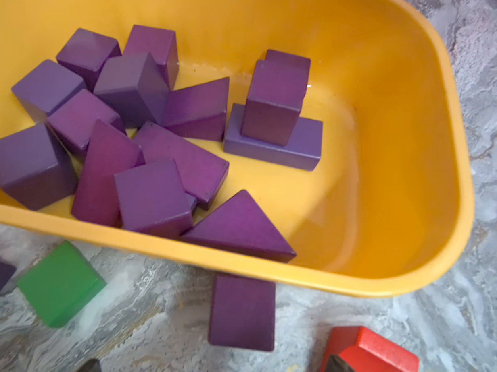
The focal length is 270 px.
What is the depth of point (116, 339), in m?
0.143
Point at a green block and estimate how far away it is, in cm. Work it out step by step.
Location: (61, 283)
Opposite edges: (40, 261), (80, 309)
Apparent size = sqrt((80 - 40)^2 + (309 - 261)^2) = 62 px
Actual size: about 3.1 cm
Distance = focal length * actual size / apparent size = 270 * 3.1 / 62 = 13.5 cm
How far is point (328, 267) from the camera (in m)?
0.155
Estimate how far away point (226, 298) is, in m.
0.125
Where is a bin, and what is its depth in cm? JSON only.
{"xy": [395, 145], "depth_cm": 15.2}
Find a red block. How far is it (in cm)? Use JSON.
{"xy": [371, 363], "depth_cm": 12.1}
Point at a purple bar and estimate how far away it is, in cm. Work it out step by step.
Location: (243, 311)
Opposite edges: (211, 308), (274, 316)
Apparent size = sqrt((274 - 211)^2 + (316 - 308)^2) = 64 px
Actual size: about 2.9 cm
Distance = focal length * actual size / apparent size = 270 * 2.9 / 64 = 12.2 cm
